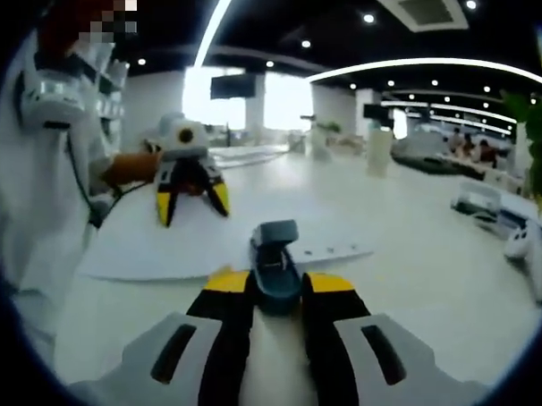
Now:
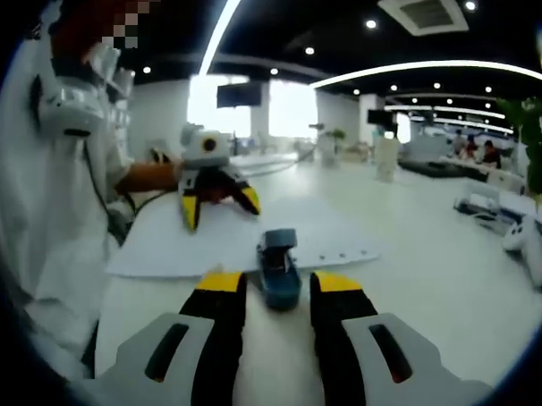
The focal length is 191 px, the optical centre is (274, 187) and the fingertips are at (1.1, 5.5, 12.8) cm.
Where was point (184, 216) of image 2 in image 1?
[158, 212]
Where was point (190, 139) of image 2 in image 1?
[166, 130]
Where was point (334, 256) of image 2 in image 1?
[323, 251]
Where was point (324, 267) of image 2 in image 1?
[312, 265]
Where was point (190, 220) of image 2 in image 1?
[162, 217]
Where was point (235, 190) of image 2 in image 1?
[208, 185]
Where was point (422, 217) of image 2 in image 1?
[417, 215]
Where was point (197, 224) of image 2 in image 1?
[170, 221]
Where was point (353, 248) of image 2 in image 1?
[343, 243]
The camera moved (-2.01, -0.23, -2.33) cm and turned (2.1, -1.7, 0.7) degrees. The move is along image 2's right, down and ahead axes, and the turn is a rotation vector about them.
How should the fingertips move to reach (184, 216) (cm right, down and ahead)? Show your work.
Match in image 1: (158, 212)
Lens distortion: too large to triangulate
Depth by eye ≈ 27.6 cm
Right of the camera ≈ -14.2 cm
Down from the camera ≈ 4.7 cm
From the fingertips = (right, down, depth) − fingertips = (-14.2, 4.7, 27.6) − (1.1, 5.5, 12.8) = (-15.3, -0.8, 14.8) cm
Between the fingers? no
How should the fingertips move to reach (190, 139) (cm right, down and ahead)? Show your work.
Match in image 1: (166, 130)
Lens distortion: too large to triangulate
Depth by eye ≈ 29.5 cm
Right of the camera ≈ -14.4 cm
Down from the camera ≈ -8.0 cm
From the fingertips = (right, down, depth) − fingertips = (-14.4, -8.0, 29.5) − (1.1, 5.5, 12.8) = (-15.5, -13.5, 16.7) cm
Between the fingers? no
